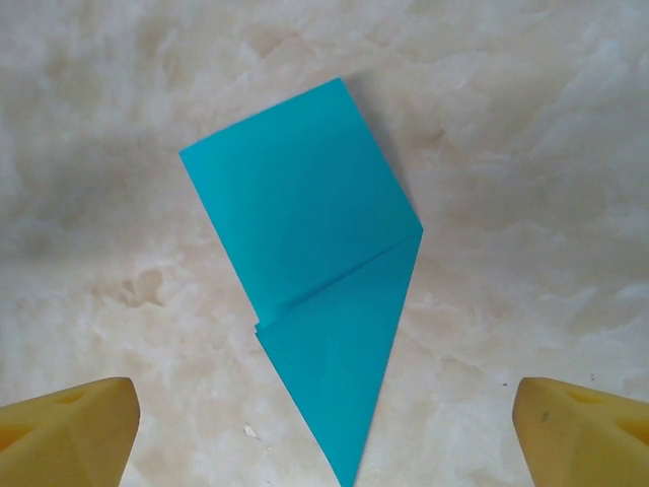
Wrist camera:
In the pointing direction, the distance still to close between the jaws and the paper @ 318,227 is 12.1 cm.
